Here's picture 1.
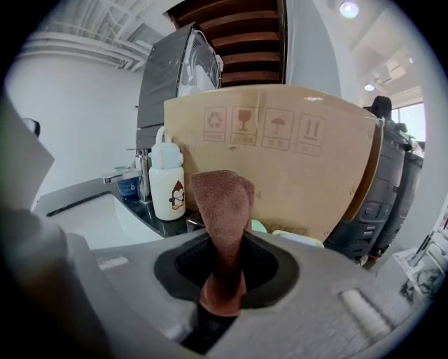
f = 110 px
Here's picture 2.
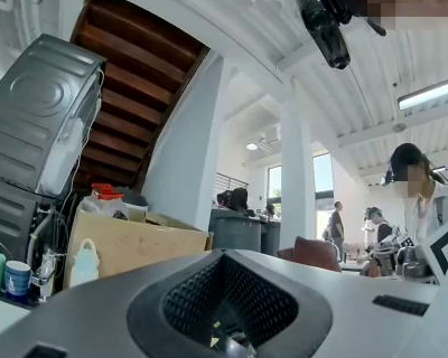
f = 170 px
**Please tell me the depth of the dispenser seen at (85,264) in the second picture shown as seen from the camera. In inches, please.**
approx. 15.2 in

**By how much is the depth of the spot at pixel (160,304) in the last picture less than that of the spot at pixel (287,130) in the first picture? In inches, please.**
4.0 in

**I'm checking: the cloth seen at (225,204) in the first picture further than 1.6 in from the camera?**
yes

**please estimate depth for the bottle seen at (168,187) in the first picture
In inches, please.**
approx. 8.7 in

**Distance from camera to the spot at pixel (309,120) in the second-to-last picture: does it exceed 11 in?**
no

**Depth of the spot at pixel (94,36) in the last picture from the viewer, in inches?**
approx. 40.8 in

